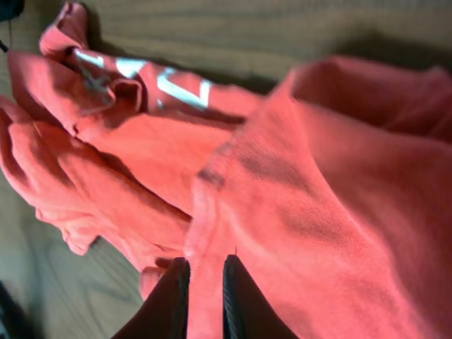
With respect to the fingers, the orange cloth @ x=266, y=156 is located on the right.
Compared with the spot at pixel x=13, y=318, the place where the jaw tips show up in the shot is higher.
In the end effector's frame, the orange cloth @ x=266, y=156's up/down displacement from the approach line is 2 cm up.
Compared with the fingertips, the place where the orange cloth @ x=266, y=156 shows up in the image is higher.
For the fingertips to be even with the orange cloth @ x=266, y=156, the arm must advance 6 cm.
